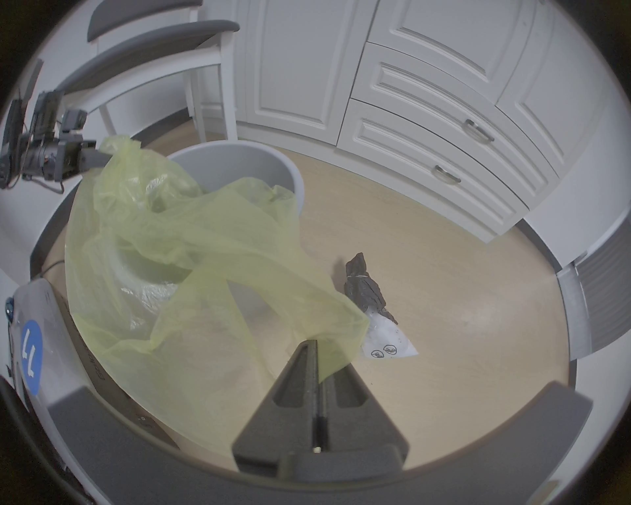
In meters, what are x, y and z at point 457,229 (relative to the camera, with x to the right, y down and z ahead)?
(0.597, -0.097, 0.586)

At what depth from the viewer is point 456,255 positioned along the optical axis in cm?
50.9

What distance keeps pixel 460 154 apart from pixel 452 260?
0.355 metres

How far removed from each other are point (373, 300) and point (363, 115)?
0.541 metres

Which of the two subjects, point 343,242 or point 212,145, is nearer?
point 212,145

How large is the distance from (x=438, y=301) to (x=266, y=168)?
51.4 cm

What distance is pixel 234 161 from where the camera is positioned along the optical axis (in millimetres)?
225

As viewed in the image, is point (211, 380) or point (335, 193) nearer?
point (211, 380)

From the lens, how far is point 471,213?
518 millimetres

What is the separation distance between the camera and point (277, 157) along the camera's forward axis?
20.2 centimetres

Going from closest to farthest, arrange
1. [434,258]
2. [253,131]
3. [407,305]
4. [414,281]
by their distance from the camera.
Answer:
[407,305]
[414,281]
[434,258]
[253,131]

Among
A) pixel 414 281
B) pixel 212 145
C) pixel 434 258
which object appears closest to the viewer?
pixel 212 145

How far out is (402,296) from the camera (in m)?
0.393

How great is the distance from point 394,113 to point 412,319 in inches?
22.89

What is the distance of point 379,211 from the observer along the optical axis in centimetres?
54.0

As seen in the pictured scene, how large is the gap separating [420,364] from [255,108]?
97.1 centimetres

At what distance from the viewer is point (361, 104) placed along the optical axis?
412 mm

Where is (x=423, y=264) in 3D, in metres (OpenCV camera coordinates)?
(0.321, 0.035, 0.457)

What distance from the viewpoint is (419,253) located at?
47.7 centimetres

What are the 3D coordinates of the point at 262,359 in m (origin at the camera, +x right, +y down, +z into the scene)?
(-0.096, 0.189, 0.267)

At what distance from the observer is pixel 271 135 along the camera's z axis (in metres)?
0.612

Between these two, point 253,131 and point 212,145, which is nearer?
point 212,145

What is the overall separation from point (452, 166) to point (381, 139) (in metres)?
0.256
